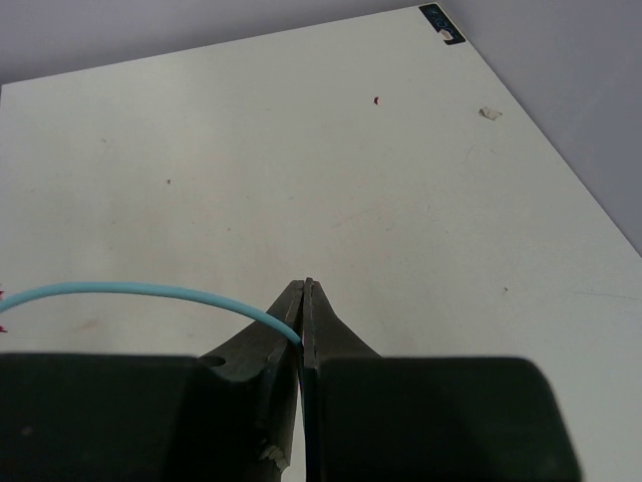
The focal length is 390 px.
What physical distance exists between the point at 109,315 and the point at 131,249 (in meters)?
0.08

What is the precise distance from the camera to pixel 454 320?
0.40 metres

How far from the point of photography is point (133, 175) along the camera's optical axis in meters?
0.49

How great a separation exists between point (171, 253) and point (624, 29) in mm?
531

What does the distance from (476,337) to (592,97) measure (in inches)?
12.31

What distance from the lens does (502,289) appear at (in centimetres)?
41.9

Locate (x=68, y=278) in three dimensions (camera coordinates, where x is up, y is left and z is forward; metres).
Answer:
(-0.034, 0.273, 0.420)

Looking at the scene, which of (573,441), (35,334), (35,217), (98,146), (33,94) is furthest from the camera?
(33,94)

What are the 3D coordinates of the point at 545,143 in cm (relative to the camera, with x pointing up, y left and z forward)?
(13.9, -29.9, 52.0)

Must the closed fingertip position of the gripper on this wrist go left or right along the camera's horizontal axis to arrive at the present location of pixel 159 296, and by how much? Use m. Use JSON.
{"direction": "left", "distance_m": 0.164}

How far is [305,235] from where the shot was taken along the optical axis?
44.9 centimetres

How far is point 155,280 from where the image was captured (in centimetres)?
42.0

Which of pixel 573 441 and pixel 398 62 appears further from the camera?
pixel 398 62

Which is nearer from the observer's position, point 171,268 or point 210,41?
point 171,268

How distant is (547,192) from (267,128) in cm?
36.7

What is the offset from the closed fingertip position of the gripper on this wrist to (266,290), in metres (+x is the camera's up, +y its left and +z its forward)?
(-0.030, 0.052, 0.267)

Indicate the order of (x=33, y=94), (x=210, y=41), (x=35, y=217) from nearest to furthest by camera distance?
(x=35, y=217), (x=33, y=94), (x=210, y=41)

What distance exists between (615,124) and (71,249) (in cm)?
62.4

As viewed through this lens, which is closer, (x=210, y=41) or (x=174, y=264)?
(x=174, y=264)

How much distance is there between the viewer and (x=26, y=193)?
47.3 cm

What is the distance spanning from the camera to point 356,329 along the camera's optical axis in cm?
39.7

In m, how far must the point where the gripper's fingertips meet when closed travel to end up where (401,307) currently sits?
0.28

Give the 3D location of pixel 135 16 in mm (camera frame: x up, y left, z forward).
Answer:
(337, 272, 569)

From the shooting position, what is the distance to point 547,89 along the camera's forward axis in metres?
0.51

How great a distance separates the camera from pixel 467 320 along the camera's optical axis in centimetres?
40.3

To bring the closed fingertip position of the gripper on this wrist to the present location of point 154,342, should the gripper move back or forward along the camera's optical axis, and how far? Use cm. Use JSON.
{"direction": "forward", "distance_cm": 23.9}

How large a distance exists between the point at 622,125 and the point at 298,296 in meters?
0.47
